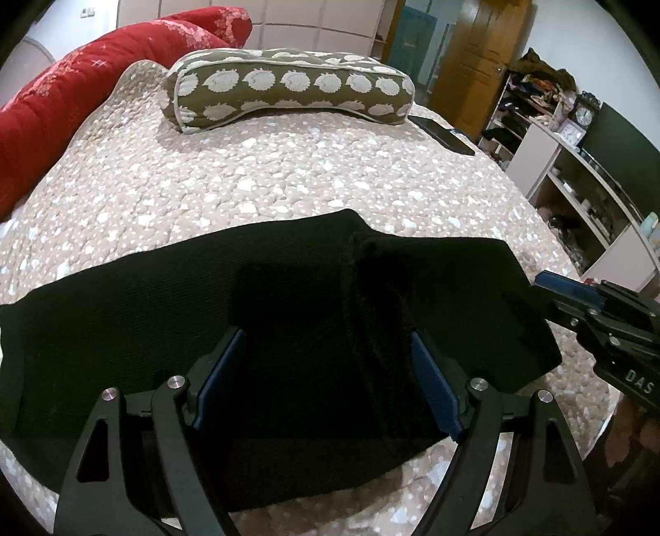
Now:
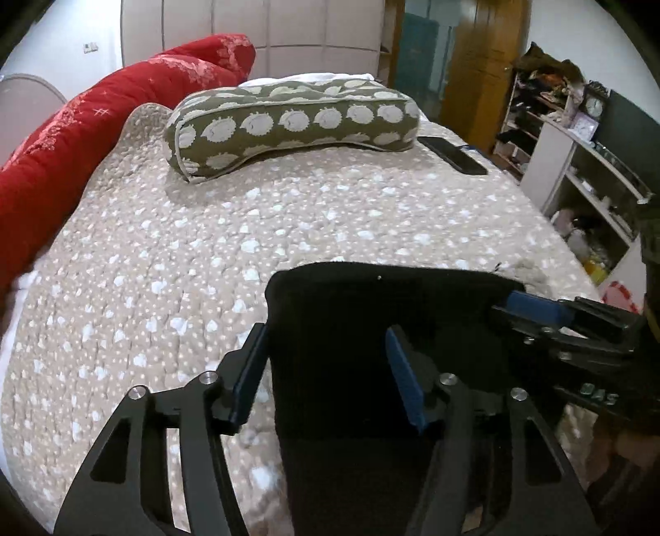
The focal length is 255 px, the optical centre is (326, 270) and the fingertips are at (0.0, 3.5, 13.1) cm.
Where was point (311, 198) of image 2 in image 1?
[307, 151]
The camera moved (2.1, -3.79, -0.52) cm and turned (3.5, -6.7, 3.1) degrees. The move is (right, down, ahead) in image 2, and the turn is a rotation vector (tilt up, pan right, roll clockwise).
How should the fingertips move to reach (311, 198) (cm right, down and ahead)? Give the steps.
In image 1: (307, 151)
Lens distortion: too large to triangulate
Depth by eye ≈ 28.8 cm
Right of the camera ≈ -1.8 cm
Down from the camera ≈ -8.4 cm
From the fingertips = (right, down, depth) - fingertips = (-1.8, -8.4, 28.8) - (0.0, 3.5, 13.1) = (-1.8, -11.9, 15.7) cm
Between the fingers? no
